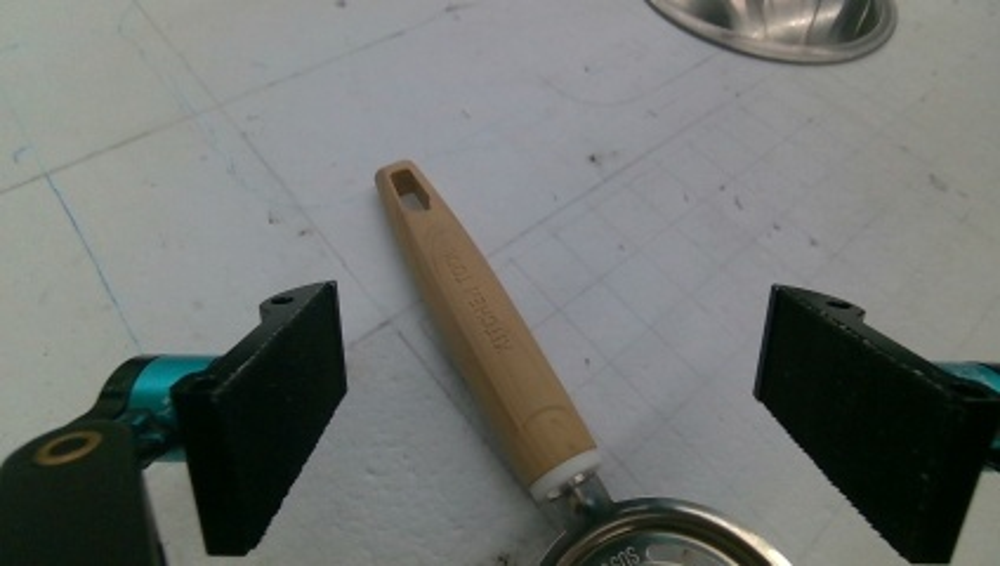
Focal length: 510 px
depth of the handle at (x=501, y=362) about 0.139 meters
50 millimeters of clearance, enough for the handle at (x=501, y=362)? yes
